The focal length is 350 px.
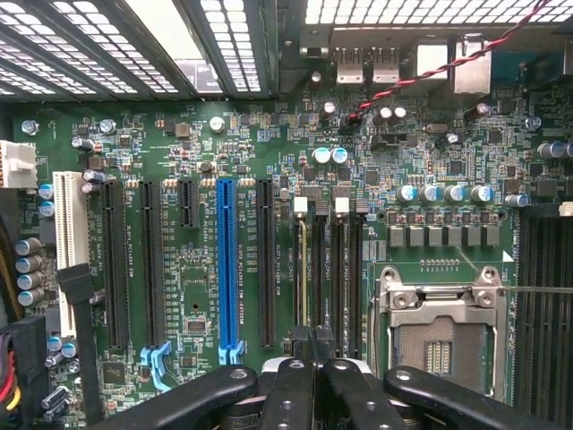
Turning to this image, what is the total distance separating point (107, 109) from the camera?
0.621 ft

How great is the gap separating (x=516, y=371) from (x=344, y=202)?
5.61 inches

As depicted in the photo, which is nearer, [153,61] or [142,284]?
[153,61]

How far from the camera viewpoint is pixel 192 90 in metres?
0.174

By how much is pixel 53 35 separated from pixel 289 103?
0.358 feet

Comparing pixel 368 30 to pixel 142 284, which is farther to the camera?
pixel 142 284

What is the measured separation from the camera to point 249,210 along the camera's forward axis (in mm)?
193

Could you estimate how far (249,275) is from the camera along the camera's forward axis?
0.641 ft

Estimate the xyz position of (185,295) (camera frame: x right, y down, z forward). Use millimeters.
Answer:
(-56, 42, 196)

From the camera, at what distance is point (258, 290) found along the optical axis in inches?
7.69

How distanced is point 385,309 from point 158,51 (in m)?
0.165

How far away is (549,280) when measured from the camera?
0.195m

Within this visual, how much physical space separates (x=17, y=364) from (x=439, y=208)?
0.233 metres

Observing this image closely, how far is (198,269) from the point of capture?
0.641 ft

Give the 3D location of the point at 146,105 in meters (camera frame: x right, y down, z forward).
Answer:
(-0.075, -0.062, 0.189)

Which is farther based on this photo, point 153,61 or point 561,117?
point 561,117

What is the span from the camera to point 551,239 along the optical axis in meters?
0.193

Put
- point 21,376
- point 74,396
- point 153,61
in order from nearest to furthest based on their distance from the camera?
1. point 153,61
2. point 21,376
3. point 74,396

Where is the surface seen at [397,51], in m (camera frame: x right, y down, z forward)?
(0.055, -0.083, 0.172)

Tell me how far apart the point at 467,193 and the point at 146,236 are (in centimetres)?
17.7

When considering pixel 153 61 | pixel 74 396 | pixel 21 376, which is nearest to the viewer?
pixel 153 61

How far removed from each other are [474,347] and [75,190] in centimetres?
23.3

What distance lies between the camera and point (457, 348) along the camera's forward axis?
19.7 centimetres
